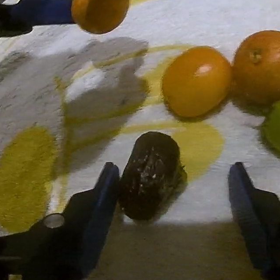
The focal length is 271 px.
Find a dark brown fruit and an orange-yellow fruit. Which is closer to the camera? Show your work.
Dark brown fruit: at (151, 179), depth ≈ 10.7 cm
Orange-yellow fruit: at (197, 82), depth ≈ 14.0 cm
Compare the depths: 10.7 < 14.0
Closer to the camera: dark brown fruit
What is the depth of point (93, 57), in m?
0.205
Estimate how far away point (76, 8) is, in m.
0.151
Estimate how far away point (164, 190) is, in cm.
10.9
